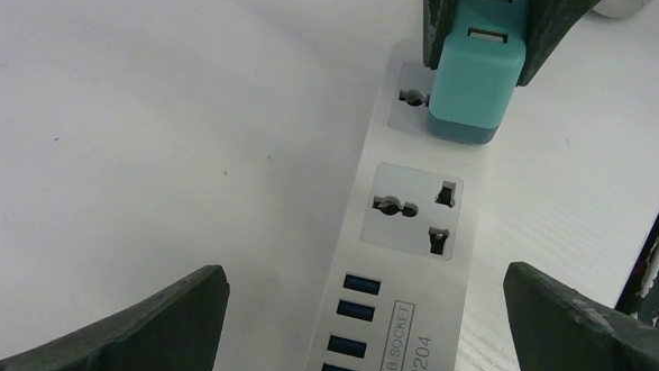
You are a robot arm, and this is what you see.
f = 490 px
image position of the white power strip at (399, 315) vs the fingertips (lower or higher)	lower
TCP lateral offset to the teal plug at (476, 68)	right 4 cm
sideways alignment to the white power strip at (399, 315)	right 1 cm
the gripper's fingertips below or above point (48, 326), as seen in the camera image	above
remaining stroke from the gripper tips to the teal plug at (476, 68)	5 cm
